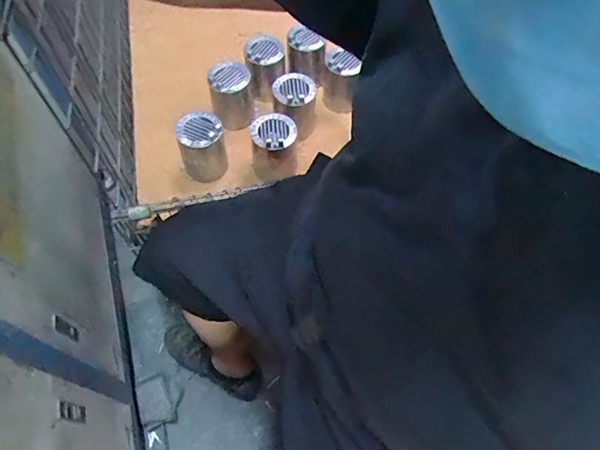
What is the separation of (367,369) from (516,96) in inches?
12.83

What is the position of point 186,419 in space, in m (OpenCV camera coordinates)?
(-0.274, 0.468, 1.086)

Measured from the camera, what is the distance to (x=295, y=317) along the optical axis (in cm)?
47.1

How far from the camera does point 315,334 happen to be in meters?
0.43

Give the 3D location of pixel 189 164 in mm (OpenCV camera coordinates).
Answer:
(-217, -118, 883)

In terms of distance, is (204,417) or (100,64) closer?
(100,64)

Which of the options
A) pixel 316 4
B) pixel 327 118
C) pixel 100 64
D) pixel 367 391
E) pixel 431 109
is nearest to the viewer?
pixel 431 109

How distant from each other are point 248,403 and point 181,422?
16.3 cm

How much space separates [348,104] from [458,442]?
0.80 meters

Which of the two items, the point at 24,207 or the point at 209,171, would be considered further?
the point at 24,207

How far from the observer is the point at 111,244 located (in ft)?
3.64

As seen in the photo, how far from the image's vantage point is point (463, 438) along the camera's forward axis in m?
0.34

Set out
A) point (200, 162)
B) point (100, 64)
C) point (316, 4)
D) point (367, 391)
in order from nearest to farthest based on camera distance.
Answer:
point (367, 391) < point (316, 4) < point (100, 64) < point (200, 162)

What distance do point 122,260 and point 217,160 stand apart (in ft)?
1.45

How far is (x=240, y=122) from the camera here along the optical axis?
975mm

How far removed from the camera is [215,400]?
43.75 inches

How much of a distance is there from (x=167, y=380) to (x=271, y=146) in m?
0.66

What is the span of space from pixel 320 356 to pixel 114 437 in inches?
24.27

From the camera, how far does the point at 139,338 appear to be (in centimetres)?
121.6

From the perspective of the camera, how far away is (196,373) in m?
1.12

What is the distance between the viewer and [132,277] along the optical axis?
1.18 meters

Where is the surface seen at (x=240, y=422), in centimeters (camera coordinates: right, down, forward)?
(-14.3, 47.8, 109.2)
